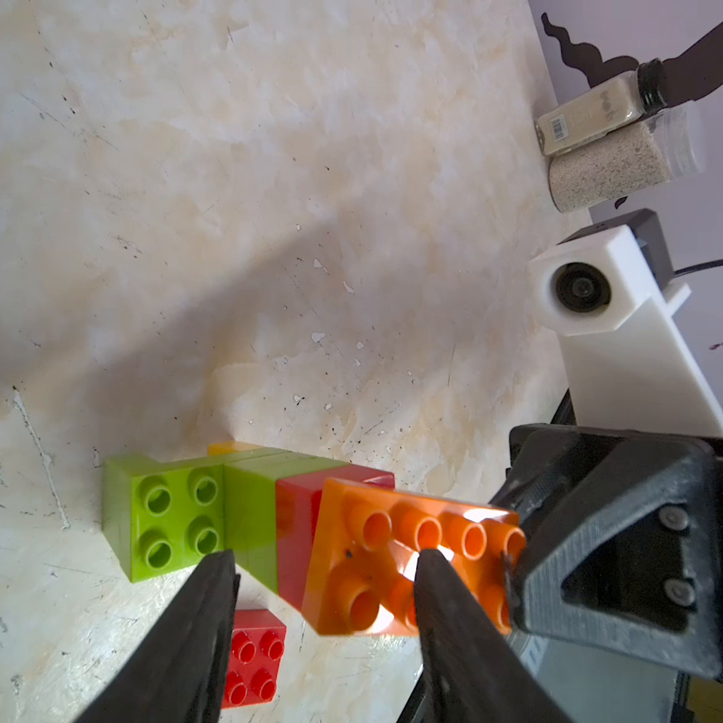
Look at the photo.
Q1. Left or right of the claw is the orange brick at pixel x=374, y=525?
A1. Right.

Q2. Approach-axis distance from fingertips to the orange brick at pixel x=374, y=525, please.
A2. Approximately 0.6 centimetres.

